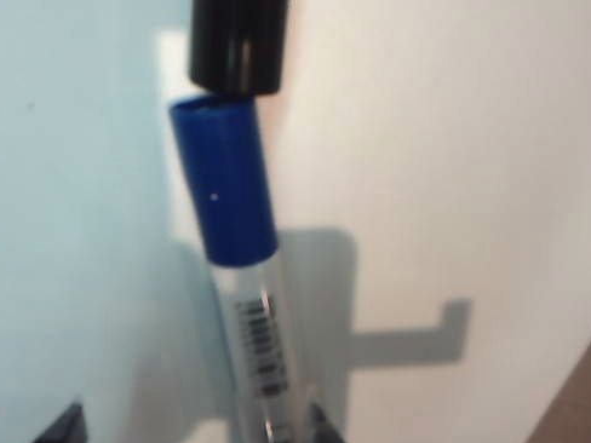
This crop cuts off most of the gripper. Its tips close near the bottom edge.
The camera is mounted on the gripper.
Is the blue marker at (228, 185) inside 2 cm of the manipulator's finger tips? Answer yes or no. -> no
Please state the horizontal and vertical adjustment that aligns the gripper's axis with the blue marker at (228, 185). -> 0.5 cm right; 3.2 cm up
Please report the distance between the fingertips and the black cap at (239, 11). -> approximately 7.1 cm
